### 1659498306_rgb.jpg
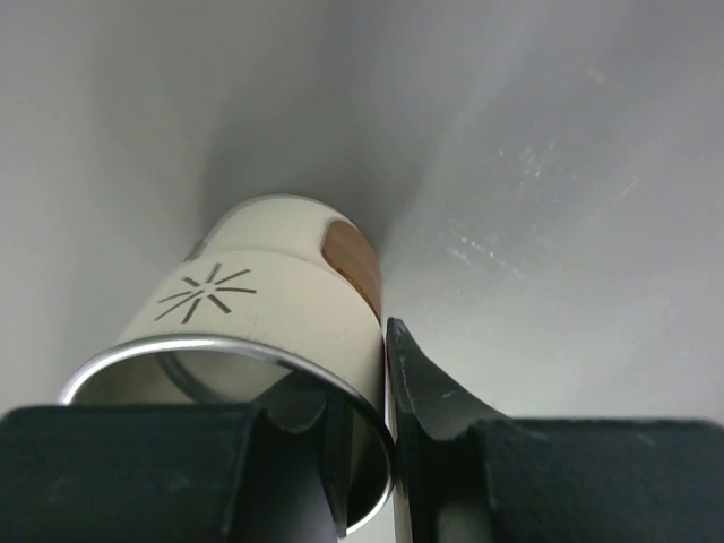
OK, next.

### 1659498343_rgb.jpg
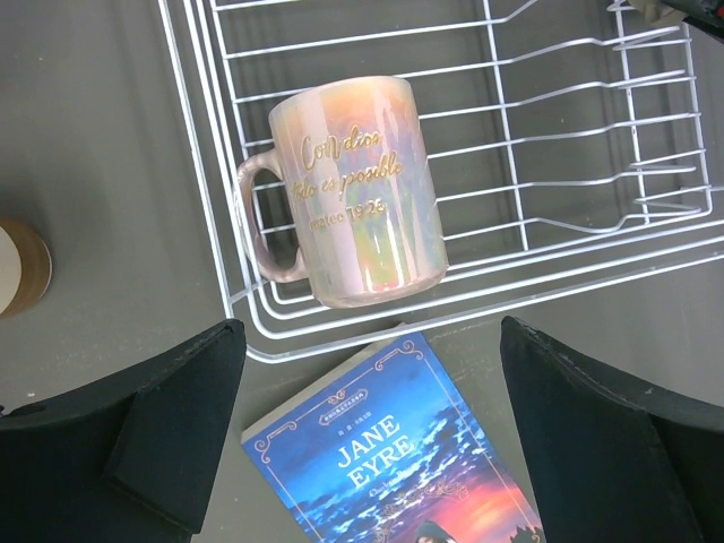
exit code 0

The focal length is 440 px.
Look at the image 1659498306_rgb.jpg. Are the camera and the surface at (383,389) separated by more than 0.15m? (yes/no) no
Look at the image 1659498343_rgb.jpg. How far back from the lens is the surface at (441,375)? Relative to the camera, the surface at (441,375) sits at a depth of 0.317m.
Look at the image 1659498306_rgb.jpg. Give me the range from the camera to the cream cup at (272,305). The cream cup at (272,305) lies at roughly 0.097m from the camera.
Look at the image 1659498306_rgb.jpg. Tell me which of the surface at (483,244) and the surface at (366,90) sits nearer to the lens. Between the surface at (483,244) and the surface at (366,90), the one that comes first in depth is the surface at (366,90).
